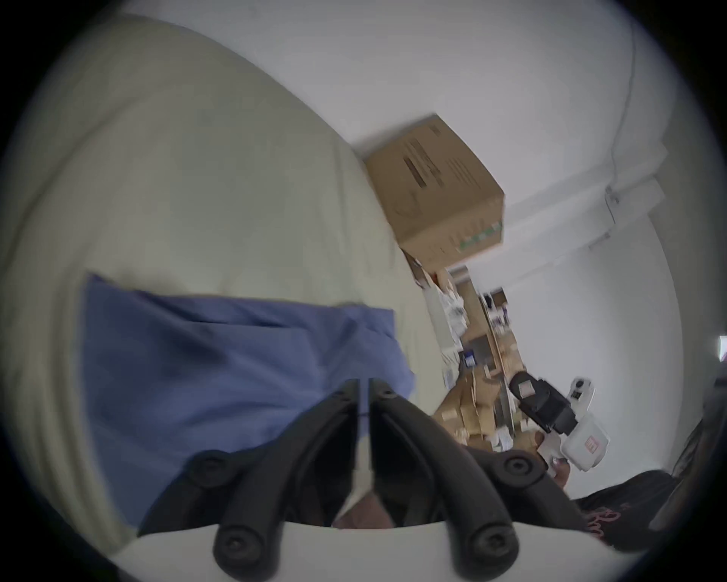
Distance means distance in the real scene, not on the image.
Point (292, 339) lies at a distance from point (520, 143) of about 182 cm.
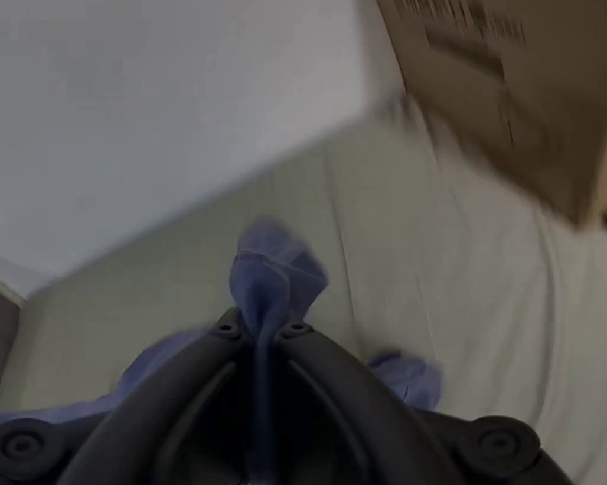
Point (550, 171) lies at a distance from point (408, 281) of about 28 cm.
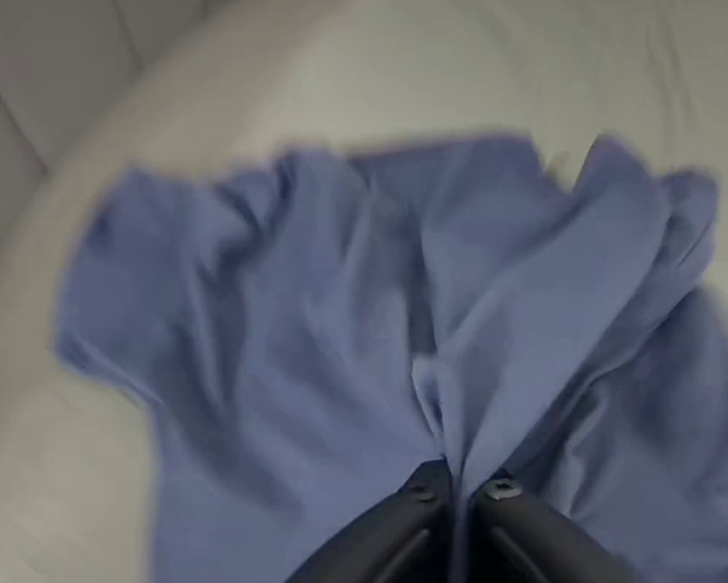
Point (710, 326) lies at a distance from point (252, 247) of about 26 cm.
